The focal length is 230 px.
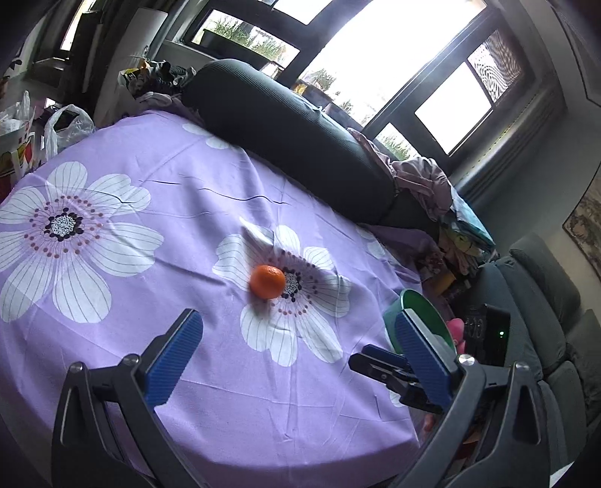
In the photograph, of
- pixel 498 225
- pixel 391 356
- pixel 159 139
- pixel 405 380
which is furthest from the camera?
pixel 498 225

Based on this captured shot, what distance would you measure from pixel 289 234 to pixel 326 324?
165 mm

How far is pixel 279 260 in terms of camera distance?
33.2cm

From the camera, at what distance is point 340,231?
588 millimetres

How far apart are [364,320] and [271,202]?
28.6 cm

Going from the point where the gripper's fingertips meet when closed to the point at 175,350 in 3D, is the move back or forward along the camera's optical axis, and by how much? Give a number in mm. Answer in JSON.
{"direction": "back", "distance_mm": 52}

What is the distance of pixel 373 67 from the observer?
101.4 centimetres

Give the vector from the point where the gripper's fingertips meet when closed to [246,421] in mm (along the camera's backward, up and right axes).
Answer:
(-14, -110, -45)

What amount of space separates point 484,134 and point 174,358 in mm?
1937

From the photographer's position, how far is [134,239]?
0.214m

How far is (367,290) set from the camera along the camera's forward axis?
1.344 feet

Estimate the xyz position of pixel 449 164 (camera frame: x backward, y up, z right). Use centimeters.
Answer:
(-132.9, 58.1, 105.4)

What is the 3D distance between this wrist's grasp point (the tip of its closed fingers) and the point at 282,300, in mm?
191

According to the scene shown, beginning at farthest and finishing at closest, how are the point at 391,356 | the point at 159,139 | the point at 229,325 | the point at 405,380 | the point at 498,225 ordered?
the point at 498,225 > the point at 159,139 > the point at 391,356 > the point at 229,325 > the point at 405,380

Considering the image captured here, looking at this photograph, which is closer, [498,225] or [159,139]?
[159,139]

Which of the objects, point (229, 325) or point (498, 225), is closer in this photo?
point (229, 325)

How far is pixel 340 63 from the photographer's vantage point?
1.018 metres

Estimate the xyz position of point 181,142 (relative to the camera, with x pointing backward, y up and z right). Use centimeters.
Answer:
(-39.6, 21.4, -24.9)

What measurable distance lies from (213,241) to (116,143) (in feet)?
0.883

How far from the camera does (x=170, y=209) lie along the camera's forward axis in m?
0.280

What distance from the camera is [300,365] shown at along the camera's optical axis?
0.247m

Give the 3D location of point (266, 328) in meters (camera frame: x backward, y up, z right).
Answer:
(-0.262, -0.099, -0.042)

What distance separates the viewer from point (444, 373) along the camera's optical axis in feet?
0.199

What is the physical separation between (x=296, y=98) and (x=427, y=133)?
105.2cm

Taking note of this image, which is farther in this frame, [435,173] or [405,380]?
[435,173]

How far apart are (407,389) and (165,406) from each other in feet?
0.609

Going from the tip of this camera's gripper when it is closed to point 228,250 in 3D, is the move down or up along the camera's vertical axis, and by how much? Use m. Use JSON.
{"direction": "up", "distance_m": 0.028}
